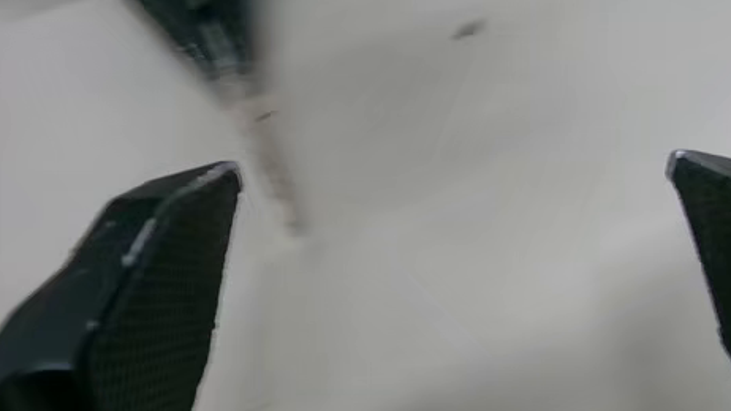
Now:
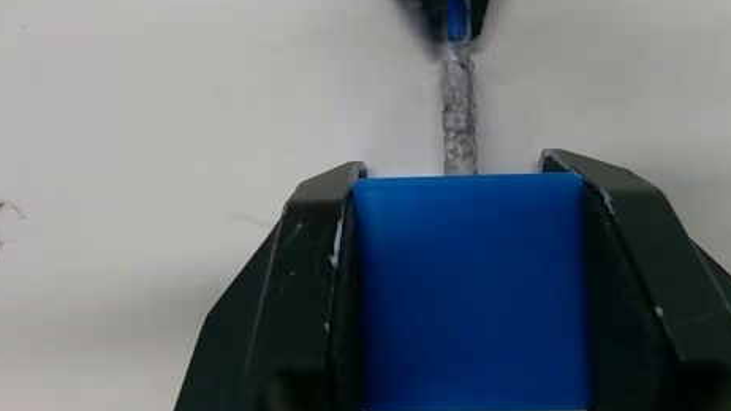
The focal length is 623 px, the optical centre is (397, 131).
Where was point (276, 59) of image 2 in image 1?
hidden
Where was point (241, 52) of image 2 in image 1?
hidden
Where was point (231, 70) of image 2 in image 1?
hidden
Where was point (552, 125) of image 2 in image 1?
[372, 222]
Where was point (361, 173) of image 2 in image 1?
on the gripper
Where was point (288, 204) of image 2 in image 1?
on the gripper
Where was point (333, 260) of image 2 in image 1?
on the gripper
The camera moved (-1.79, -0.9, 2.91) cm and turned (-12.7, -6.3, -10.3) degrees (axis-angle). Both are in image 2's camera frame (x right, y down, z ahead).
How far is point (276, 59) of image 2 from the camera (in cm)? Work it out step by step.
In image 1: hidden, so can't triangulate
Depth ≈ 11.0 cm
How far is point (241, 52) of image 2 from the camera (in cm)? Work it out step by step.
In image 1: hidden, so can't triangulate
Depth ≈ 11.0 cm
